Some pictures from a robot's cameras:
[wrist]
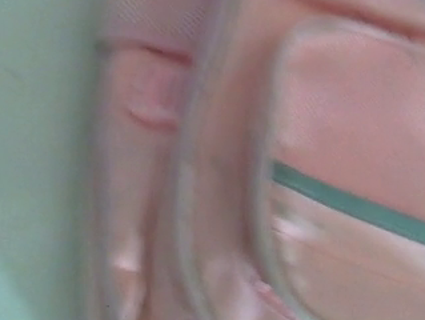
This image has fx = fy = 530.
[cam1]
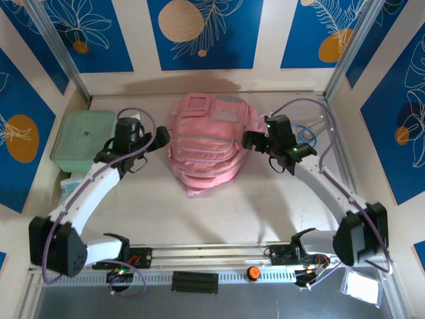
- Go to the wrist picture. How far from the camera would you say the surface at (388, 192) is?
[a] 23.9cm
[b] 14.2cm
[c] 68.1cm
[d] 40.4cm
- [a]
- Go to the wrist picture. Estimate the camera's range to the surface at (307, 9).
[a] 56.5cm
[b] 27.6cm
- [b]
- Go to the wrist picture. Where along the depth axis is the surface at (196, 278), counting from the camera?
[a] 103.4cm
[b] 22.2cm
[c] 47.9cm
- [b]
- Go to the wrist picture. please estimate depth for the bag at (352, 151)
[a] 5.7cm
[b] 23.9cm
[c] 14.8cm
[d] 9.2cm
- [b]
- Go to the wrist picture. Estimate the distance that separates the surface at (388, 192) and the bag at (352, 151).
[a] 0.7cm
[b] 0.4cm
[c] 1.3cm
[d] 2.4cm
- [d]
